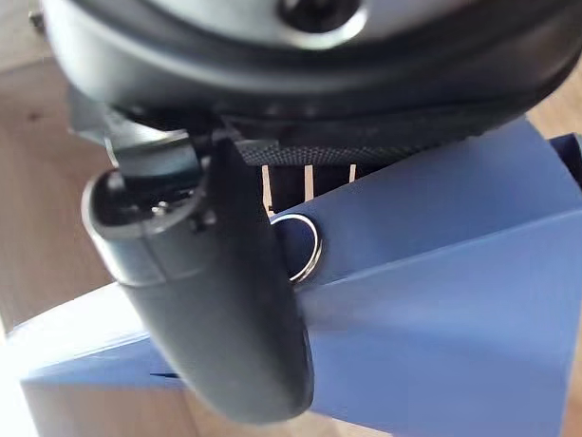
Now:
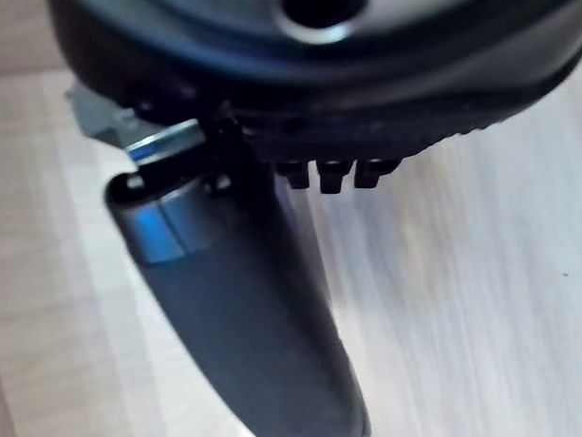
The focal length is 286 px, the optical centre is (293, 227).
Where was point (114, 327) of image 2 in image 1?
hidden
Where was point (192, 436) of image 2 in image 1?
hidden
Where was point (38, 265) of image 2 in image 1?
hidden
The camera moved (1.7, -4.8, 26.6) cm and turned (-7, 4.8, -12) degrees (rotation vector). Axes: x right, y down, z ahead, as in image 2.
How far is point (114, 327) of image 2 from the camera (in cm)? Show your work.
Same point in image 1: hidden, so can't triangulate
Depth by eye ≈ 32.8 cm
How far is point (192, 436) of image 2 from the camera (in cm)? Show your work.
Same point in image 1: hidden, so can't triangulate
Depth by eye ≈ 36.1 cm
